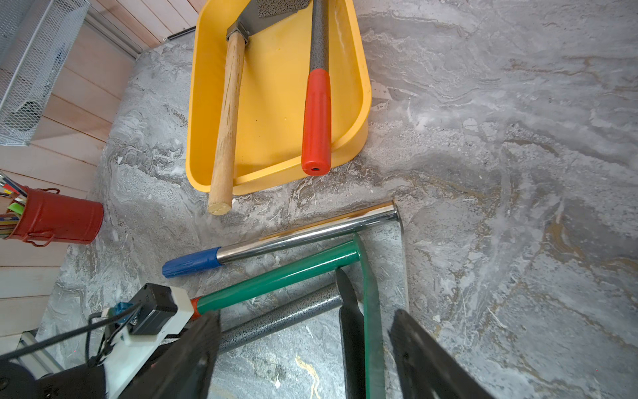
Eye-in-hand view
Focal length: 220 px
(1) i need the depth for the spot at pixel (260, 44)
Solution: 40 cm
(2) How far back from the lens is the spot at pixel (468, 288)?
Solution: 21 cm
(3) Which sits further from the lens, the spot at pixel (248, 308) or the spot at pixel (185, 197)?
Solution: the spot at pixel (185, 197)
(4) From this vantage point, how far off is the spot at pixel (227, 164)?
Solution: 25 cm
